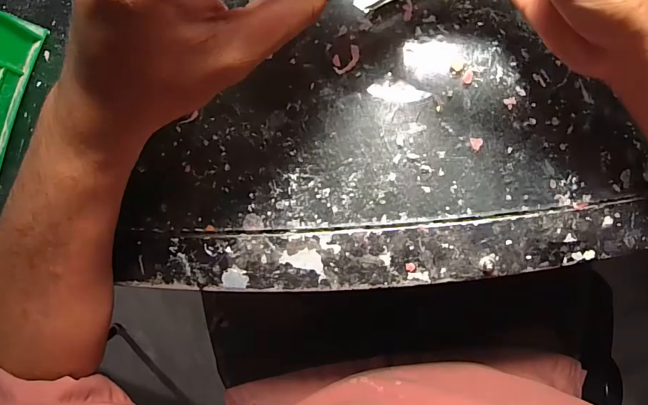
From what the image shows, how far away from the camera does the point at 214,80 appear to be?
0.519 ft

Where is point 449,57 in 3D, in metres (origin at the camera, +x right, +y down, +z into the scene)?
(0.069, -0.079, 0.226)

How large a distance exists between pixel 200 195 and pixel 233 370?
1.040 ft

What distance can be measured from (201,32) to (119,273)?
181 mm

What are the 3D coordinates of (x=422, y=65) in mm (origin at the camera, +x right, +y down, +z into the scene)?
(54, -75, 229)

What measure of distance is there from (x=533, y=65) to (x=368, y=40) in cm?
9.6

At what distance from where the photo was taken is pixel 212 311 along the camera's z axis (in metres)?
0.52

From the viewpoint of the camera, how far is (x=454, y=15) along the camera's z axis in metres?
0.23

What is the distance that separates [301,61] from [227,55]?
0.319 feet

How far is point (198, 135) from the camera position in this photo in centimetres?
24.7

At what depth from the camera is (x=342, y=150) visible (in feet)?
0.77

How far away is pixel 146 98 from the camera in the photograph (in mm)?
152

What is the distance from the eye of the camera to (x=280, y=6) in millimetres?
149

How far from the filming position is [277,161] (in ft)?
0.79

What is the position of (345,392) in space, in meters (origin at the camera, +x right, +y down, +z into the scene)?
(0.013, 0.157, 0.338)

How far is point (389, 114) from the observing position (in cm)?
23.2
